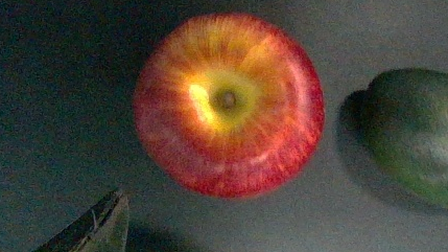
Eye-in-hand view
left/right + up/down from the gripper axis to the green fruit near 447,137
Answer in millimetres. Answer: Go 71 mm to the right and 29 mm down.
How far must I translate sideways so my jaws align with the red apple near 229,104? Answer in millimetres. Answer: 21 mm to the left, approximately.
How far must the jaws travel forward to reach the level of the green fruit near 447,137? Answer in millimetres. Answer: 74 mm ahead.
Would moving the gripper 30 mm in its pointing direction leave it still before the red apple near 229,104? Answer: yes
